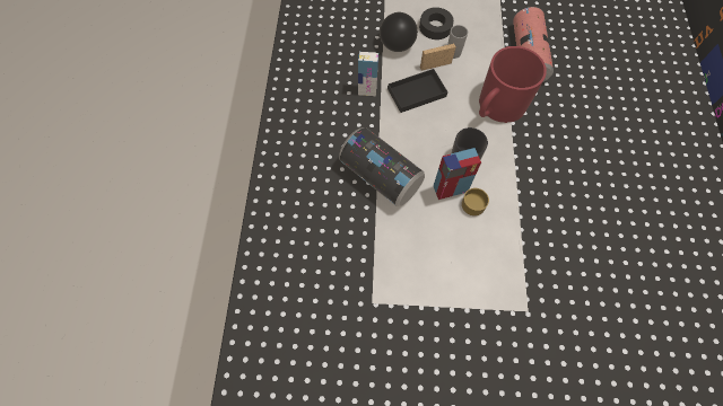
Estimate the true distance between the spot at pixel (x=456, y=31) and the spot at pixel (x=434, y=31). ~2 inches
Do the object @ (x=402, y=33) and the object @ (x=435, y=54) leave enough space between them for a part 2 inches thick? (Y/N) N
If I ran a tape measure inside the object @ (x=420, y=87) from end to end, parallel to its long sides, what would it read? ~3 inches
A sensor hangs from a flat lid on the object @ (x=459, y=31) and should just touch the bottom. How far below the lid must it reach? ~2 inches
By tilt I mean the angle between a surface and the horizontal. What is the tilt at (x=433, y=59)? ~90 deg
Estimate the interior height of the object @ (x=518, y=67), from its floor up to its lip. ~3 inches
